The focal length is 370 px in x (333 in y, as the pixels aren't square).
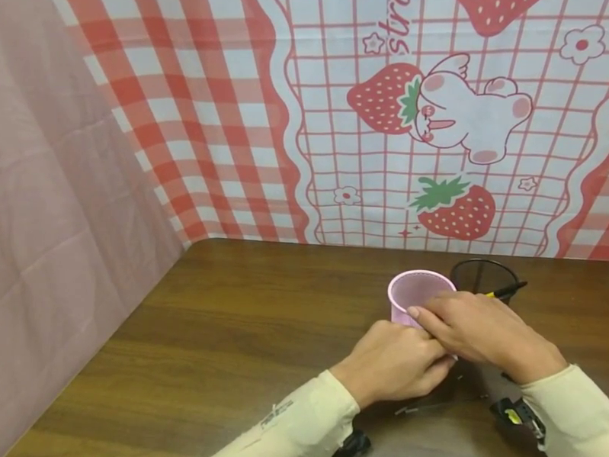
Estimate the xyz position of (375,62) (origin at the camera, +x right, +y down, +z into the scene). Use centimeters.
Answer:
(9.1, -23.7, 46.8)

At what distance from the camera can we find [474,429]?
410 mm

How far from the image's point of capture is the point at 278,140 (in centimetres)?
57.9

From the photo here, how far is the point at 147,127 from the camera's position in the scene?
2.023 feet

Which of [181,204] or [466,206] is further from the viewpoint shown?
[181,204]

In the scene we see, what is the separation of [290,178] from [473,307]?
1.222 ft

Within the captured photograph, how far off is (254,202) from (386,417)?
44.4cm

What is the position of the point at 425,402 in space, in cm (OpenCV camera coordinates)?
(15.1, 24.1, 45.0)

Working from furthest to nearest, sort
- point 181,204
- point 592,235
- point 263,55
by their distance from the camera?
point 181,204 → point 592,235 → point 263,55

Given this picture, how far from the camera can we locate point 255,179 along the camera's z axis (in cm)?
65.6

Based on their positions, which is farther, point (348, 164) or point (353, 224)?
point (353, 224)

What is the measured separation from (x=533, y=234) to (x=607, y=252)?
137 mm

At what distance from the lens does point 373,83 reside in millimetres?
488

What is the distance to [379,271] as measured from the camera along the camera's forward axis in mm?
669

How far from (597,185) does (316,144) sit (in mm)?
428

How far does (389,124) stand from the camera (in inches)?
20.89

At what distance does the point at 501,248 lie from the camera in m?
0.640

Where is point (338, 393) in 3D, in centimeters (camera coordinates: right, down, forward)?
(3.5, 18.4, 37.3)

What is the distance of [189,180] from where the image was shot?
0.706 metres

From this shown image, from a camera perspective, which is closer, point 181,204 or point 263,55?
point 263,55

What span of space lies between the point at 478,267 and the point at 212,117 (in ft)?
1.555

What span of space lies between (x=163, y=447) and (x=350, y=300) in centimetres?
32.0

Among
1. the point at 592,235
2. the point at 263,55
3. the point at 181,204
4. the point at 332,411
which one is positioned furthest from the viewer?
the point at 181,204
